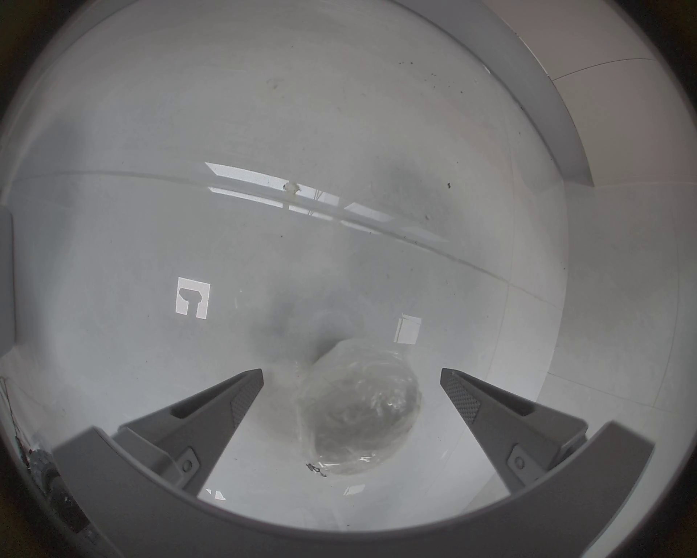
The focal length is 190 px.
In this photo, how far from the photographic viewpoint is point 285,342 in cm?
10.9

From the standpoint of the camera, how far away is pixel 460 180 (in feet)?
0.500

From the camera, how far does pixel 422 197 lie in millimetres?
137

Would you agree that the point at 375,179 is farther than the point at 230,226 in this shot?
Yes

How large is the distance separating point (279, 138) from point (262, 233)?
62mm

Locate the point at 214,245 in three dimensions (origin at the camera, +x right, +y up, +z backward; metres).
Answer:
(-0.075, 0.018, -0.091)

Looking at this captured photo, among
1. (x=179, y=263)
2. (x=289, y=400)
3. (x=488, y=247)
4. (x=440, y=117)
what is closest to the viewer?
(x=179, y=263)

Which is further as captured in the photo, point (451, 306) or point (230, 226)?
point (451, 306)

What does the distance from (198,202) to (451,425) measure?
330 mm

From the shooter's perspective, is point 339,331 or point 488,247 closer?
point 339,331

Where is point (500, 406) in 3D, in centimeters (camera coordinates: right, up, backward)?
(5.4, -4.5, -4.7)

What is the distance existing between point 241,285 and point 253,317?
2.0 cm

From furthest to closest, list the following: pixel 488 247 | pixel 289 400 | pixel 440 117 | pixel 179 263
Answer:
pixel 488 247 → pixel 440 117 → pixel 289 400 → pixel 179 263

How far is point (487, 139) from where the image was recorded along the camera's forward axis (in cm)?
17.3

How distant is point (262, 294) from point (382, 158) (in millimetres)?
123

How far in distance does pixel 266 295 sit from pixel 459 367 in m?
0.201

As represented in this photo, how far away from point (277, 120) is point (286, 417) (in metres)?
0.201

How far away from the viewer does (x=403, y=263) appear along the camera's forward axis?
0.134 m

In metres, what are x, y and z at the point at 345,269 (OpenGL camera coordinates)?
(-0.002, 0.006, -0.119)

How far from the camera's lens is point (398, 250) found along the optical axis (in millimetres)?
132

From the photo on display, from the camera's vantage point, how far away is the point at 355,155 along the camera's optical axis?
11.4 centimetres

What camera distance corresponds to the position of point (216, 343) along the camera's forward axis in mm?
94

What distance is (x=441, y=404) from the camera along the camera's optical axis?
16.9 cm
